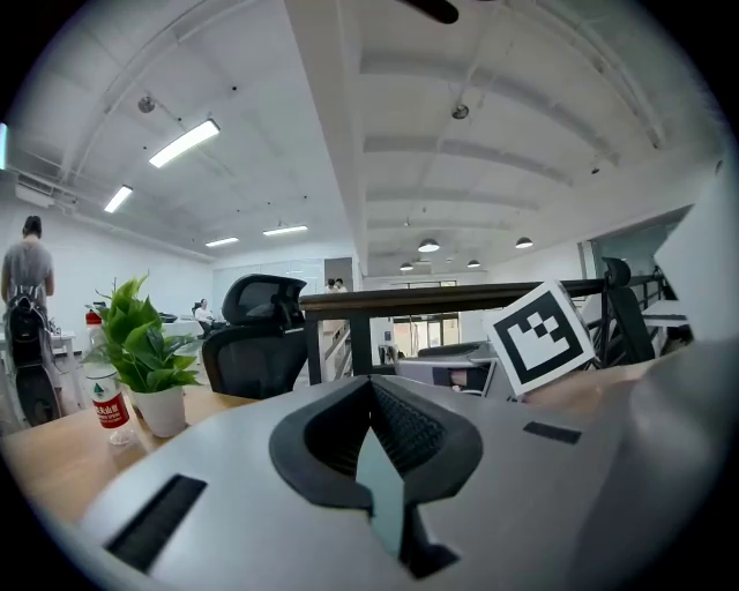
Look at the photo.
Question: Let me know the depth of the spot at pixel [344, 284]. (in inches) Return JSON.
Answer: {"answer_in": 215.6}

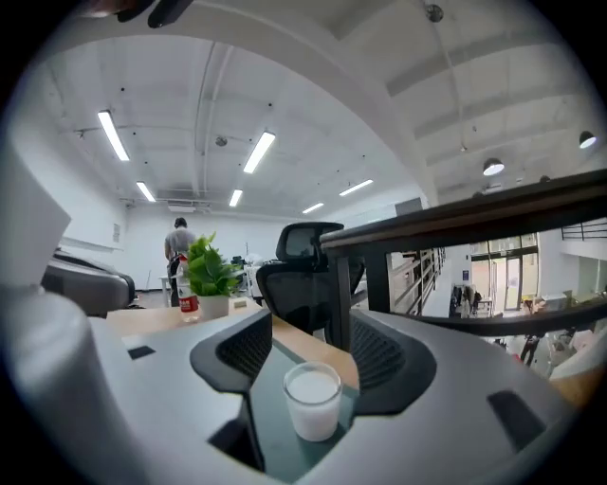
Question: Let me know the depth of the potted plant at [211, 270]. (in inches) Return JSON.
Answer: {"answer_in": 15.7}

